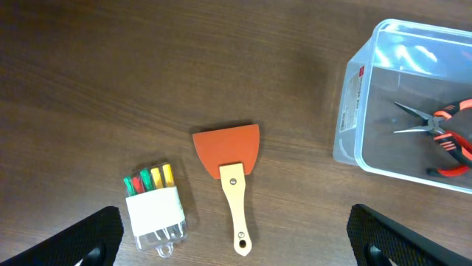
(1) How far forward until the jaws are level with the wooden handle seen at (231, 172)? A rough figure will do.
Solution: 22 centimetres.
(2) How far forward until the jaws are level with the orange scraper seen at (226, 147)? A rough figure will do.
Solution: 24 centimetres.
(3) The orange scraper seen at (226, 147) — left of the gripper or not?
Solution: Yes.
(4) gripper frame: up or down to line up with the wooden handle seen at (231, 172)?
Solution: Shift down.
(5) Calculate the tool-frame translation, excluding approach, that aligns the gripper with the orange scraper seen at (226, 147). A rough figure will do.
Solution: 1 centimetre to the left, 10 centimetres down.
